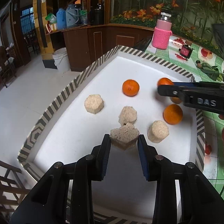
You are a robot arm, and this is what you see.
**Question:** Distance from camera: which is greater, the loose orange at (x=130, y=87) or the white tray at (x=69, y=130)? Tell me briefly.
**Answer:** Looks like the loose orange.

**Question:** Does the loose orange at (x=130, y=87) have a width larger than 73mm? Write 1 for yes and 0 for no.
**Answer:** 0

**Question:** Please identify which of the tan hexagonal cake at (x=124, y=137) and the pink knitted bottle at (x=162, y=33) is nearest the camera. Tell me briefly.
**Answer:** The tan hexagonal cake is closer to the camera.

